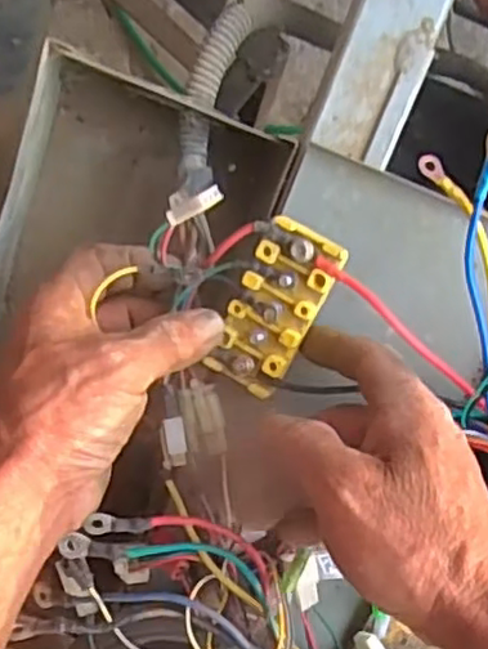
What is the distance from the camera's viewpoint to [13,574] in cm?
30.7

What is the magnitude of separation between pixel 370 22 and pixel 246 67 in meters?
0.33

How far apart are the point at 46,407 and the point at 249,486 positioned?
0.451ft

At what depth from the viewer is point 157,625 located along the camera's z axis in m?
0.40

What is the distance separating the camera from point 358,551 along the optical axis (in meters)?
0.29

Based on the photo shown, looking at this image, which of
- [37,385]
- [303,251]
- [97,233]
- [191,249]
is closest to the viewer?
[37,385]

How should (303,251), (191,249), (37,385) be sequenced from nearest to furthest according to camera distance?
(37,385)
(303,251)
(191,249)

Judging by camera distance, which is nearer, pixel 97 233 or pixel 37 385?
pixel 37 385

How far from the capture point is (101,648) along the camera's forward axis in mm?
391

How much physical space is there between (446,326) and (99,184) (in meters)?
0.22

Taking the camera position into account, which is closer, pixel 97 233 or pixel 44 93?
pixel 44 93

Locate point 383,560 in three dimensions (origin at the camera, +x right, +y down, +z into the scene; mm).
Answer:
(51, 86, 282)

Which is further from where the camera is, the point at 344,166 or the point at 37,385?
the point at 344,166

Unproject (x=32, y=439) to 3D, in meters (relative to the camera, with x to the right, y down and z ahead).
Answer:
(-0.083, 0.046, 0.315)

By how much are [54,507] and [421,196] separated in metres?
0.22

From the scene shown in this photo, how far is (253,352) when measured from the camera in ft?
1.26

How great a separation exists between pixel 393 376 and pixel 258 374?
0.252ft

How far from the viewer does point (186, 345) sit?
1.177 ft

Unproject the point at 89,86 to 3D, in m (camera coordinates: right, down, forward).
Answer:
(-0.085, -0.130, 0.464)

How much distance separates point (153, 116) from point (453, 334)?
8.26 inches

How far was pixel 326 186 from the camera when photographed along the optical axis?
386 mm

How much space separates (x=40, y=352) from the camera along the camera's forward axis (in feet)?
1.10

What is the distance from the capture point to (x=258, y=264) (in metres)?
0.38
